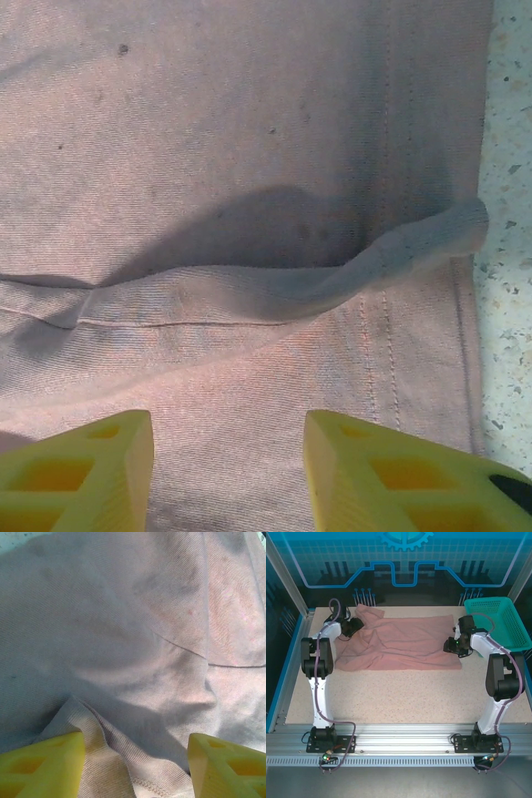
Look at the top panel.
Prompt: Sideways move to line up with the shirt at (175, 143), please. Roughly is fine.
Response: 17 mm left

Prompt: How far ahead, along the approach direction, is the shirt at (175, 143) from the gripper fingers? Roughly is fine.
Response: 86 mm

